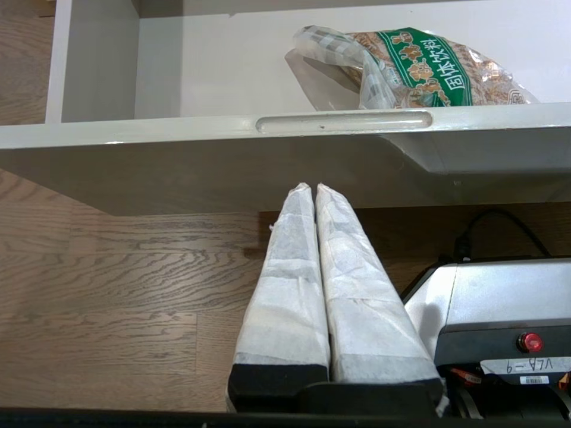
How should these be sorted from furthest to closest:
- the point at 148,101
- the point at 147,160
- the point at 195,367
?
the point at 195,367 → the point at 148,101 → the point at 147,160

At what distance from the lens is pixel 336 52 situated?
1.415 feet

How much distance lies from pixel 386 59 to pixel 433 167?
0.18 m

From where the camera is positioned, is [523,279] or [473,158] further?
[523,279]

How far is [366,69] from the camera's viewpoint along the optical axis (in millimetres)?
401

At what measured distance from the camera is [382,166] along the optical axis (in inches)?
12.97

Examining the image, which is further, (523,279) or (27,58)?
(27,58)

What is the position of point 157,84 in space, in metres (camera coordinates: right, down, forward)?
(-0.173, -0.176, 0.522)

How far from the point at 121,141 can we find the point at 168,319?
2.120 feet

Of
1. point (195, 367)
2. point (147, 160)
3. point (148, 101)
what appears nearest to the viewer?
point (147, 160)

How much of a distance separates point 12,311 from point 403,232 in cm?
90.3

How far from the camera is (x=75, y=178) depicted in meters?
0.34

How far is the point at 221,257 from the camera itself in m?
0.86

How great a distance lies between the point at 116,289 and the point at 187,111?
52.4cm

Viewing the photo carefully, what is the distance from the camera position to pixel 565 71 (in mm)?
509

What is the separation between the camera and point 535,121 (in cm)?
26.9

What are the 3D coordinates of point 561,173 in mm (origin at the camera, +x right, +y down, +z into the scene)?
(254, -38, 356)

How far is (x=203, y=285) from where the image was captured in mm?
850

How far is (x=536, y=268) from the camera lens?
1.925 feet

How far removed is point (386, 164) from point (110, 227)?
75.2cm

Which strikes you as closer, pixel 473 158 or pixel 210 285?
pixel 473 158

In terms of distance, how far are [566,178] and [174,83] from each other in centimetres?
46.9

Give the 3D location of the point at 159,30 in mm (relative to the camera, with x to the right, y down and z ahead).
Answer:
(-178, -258, 540)
